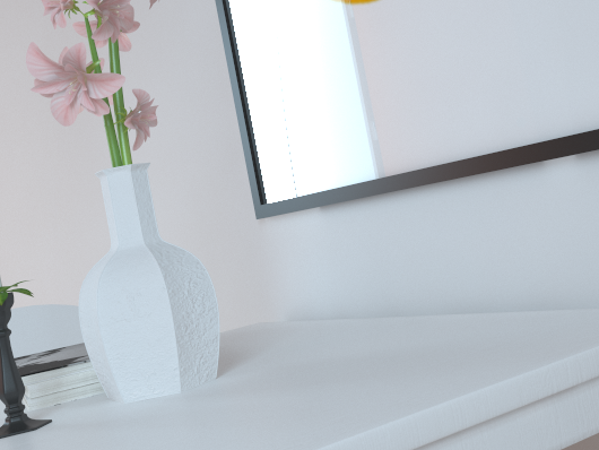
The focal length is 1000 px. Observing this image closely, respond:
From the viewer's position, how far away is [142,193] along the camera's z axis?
1.07m

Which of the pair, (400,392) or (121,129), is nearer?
(400,392)

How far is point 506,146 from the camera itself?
3.71 ft

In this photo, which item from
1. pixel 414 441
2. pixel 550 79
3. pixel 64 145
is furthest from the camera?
pixel 64 145

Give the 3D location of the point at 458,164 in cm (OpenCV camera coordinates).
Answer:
(19, -7, 119)

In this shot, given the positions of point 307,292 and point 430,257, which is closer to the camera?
point 430,257

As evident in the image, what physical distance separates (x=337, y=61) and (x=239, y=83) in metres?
0.26

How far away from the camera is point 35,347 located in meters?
1.53

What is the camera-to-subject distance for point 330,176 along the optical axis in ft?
4.67

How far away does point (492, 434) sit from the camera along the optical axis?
77cm

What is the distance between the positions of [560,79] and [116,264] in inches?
19.9

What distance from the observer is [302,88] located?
56.9 inches

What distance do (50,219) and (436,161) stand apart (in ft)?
4.56

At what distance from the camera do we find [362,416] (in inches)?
29.2

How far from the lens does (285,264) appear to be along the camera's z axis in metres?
1.58

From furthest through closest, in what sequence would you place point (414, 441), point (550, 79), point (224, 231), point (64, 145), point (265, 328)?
point (64, 145)
point (224, 231)
point (265, 328)
point (550, 79)
point (414, 441)

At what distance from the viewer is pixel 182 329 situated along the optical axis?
1.03m

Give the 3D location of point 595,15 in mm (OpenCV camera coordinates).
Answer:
(301, -213, 998)

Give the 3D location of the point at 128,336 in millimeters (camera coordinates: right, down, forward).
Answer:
(-172, 111, 1027)

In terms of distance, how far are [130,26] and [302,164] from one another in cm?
48

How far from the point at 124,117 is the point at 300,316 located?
0.59 metres

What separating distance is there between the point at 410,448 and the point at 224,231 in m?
1.04

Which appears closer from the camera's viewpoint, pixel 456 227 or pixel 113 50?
pixel 113 50
